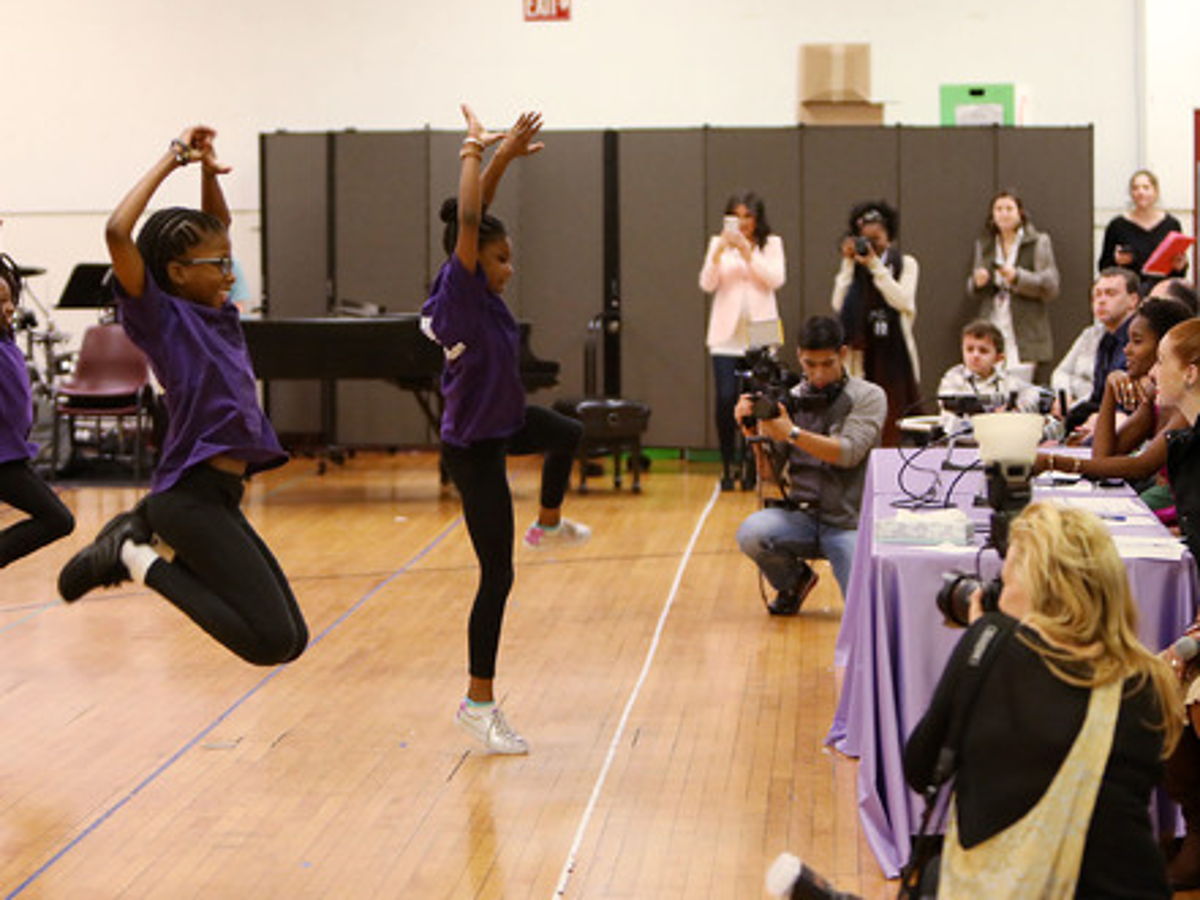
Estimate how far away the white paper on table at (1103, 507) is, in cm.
535.9
